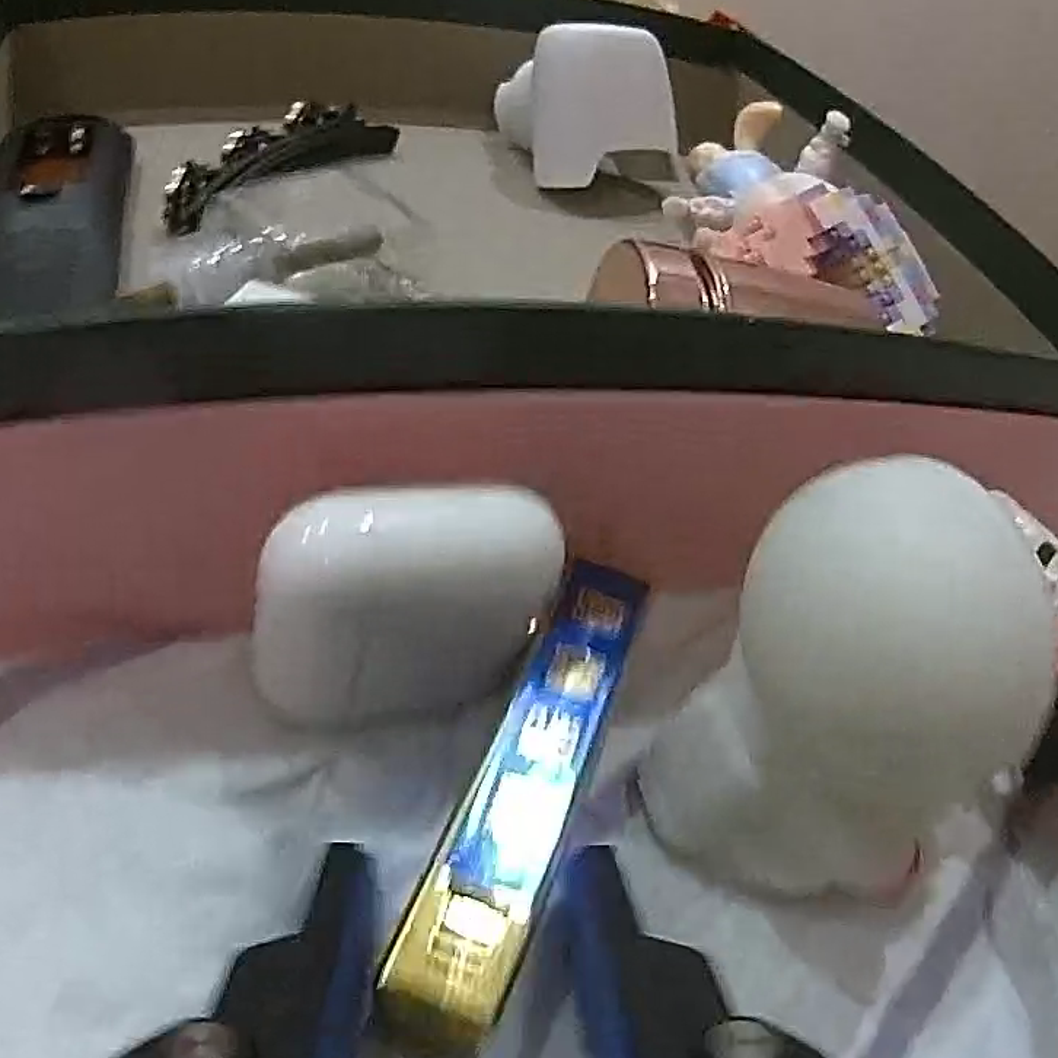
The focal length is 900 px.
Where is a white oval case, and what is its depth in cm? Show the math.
Position in the image: (410, 618)
Edge pixels: (254, 611), (551, 603)
Apparent size = sqrt((551 - 254)^2 + (611 - 603)^2) = 297 px
True size ≈ 4.0 cm
Distance from the camera = focal length * true size / apparent size = 900 * 4.0 / 297 = 12.1 cm
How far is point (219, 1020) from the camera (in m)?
0.08
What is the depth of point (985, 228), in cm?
20.6
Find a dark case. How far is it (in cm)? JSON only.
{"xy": [38, 225], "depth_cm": 17.7}
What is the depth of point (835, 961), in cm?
12.4
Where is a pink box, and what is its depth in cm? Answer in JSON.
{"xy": [481, 435], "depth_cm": 12.1}
